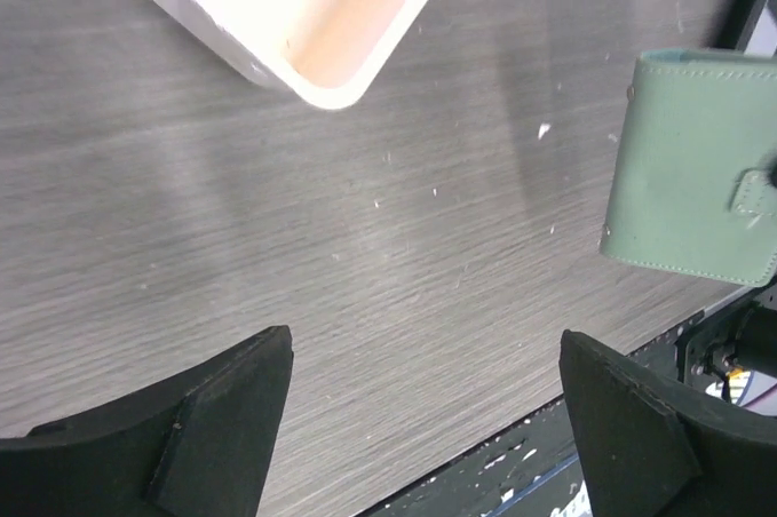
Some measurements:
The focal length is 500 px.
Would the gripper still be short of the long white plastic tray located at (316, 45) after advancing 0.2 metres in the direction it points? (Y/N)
N
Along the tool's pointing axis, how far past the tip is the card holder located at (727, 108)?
~0.09 metres
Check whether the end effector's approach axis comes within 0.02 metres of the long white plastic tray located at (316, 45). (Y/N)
N
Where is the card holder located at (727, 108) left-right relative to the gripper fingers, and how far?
right by 0.12 metres
